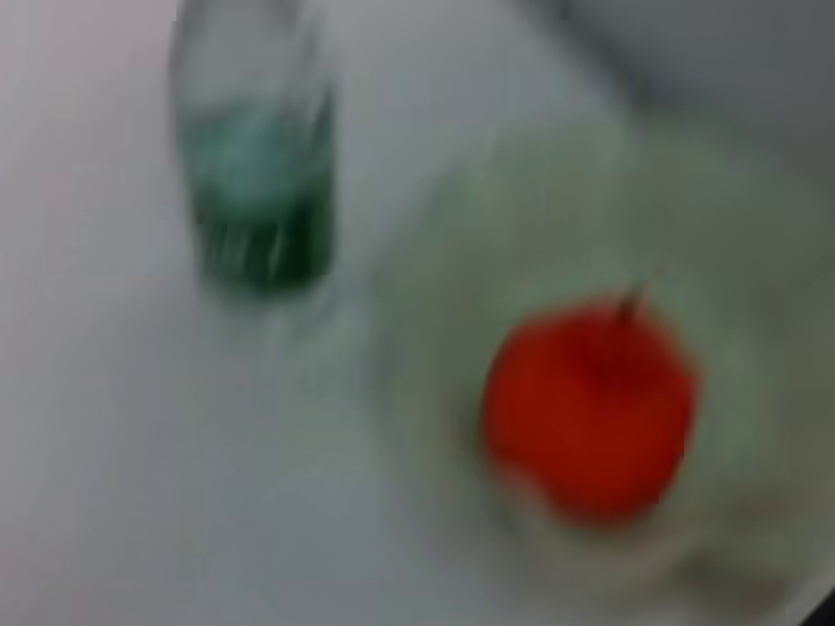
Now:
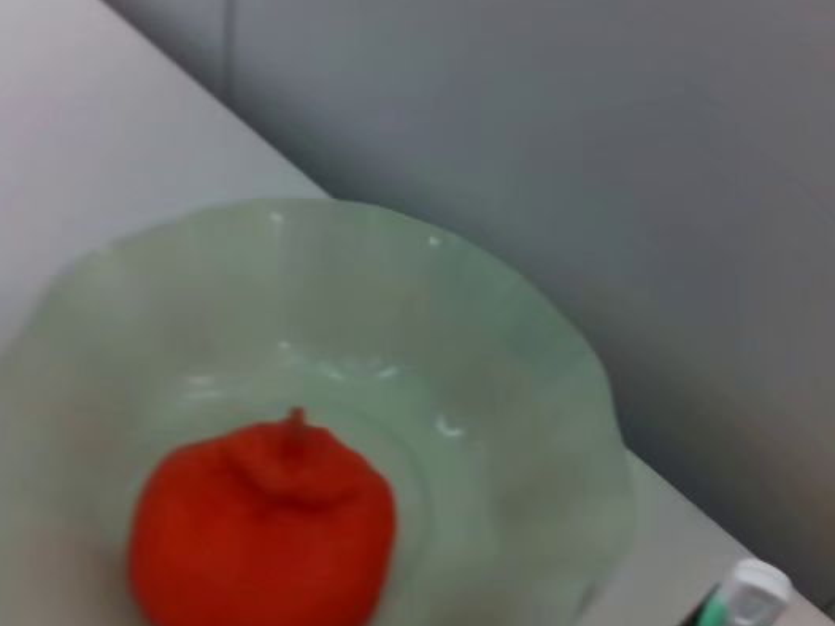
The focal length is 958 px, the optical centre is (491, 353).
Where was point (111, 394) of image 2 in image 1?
[467, 294]
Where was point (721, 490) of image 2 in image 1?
out of view
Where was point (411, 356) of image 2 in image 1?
[705, 291]
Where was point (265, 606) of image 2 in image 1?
[587, 460]
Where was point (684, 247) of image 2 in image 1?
out of view
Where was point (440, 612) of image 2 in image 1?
[719, 502]
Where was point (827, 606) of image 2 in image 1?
out of view
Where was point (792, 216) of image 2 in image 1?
out of view
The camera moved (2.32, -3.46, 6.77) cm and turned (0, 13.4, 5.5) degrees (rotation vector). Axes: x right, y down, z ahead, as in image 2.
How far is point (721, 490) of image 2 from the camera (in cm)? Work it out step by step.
In image 1: out of view, so can't triangulate
Depth ≈ 44.5 cm
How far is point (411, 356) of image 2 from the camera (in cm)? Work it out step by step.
In image 1: (705, 291)
Lens distortion: small
Corrected for the turn = (705, 291) rotated by (0, -13.4, -5.5) degrees = (471, 283)
Disparity in y = 283 - 356 = -73 px
Pixels from centre = 283 - 353 = -70 px
Depth = (focal length × move down - pixels from centre × move ahead) / disparity = (958 × (-3.46) - (-70) × 6.77) / (-73) = (-3314.68 - (-473.9)) / (-73) = -2840.78 / (-73) = 38.9 cm
